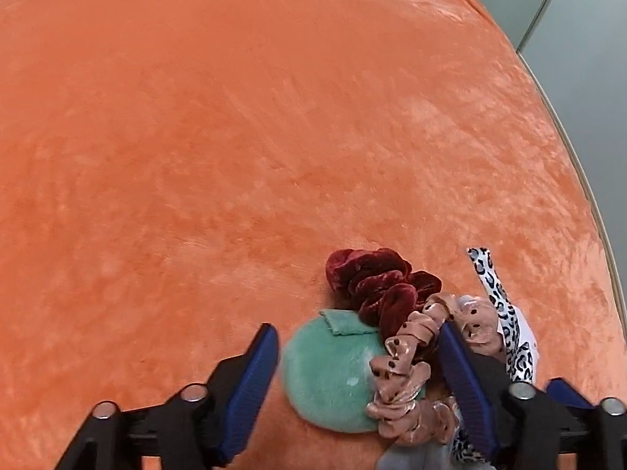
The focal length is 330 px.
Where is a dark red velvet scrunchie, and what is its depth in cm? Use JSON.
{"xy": [374, 281], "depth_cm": 14.7}
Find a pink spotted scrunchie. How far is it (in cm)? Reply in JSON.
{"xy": [402, 375], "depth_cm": 12.0}
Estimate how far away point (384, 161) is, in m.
0.25
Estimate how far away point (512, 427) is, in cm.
6.8
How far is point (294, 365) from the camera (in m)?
0.14
